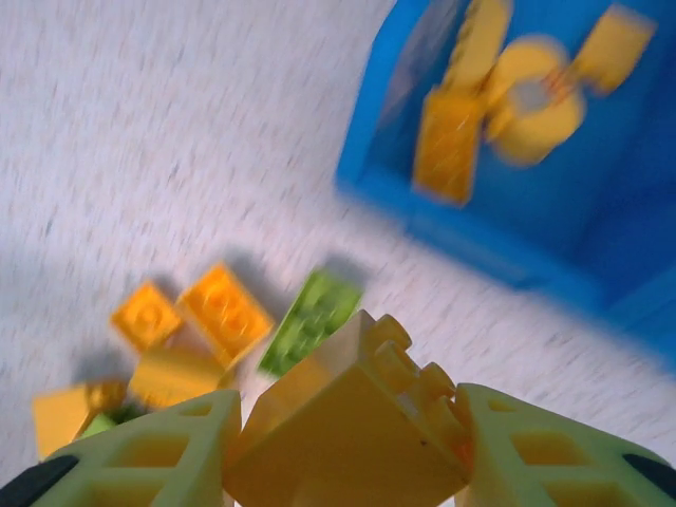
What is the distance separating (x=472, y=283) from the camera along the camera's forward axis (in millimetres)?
246

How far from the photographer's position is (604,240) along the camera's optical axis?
21.9 centimetres

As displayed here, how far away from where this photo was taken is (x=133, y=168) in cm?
26.3

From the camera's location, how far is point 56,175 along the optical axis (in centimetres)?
26.4

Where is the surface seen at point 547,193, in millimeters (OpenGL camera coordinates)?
(127, 39, -251)

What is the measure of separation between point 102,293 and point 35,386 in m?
0.066

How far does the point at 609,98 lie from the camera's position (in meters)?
0.260

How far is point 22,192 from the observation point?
10.34 inches

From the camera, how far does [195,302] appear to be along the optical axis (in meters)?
0.227

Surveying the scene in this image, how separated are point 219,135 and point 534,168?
0.200 m

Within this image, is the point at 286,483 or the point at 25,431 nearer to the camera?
the point at 286,483

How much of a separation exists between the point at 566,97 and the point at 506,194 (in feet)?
0.200

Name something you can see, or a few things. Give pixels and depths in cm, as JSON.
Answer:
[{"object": "tray", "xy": [454, 243], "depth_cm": 20.8}, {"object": "orange brick", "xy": [349, 433], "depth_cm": 7.6}]

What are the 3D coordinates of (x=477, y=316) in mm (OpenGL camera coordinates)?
(82, -35, -243)

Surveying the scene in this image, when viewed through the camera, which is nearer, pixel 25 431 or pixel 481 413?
pixel 481 413

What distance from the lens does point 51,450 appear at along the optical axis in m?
0.206

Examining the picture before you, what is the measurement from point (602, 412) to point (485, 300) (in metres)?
0.090

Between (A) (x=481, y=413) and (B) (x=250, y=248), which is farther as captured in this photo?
(B) (x=250, y=248)
